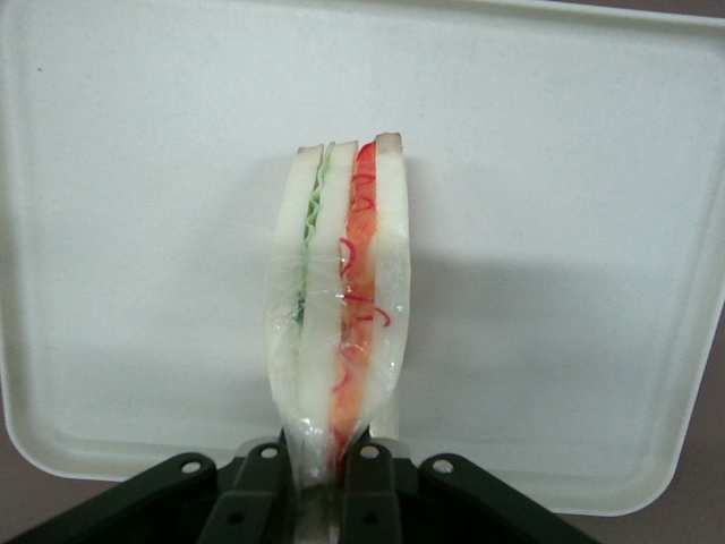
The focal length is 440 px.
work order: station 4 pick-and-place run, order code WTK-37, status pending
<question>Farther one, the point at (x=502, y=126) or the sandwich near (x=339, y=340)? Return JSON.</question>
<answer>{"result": "point at (x=502, y=126)"}</answer>
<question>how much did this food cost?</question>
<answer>i can't tell the price from the photo.</answer>
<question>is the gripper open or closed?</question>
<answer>it's closed, pinching the end of some clear plastic wrap.</answer>
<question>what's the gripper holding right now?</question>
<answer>the wrapper of a sandwich</answer>
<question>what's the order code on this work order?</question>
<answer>the order code is WTK-37.</answer>
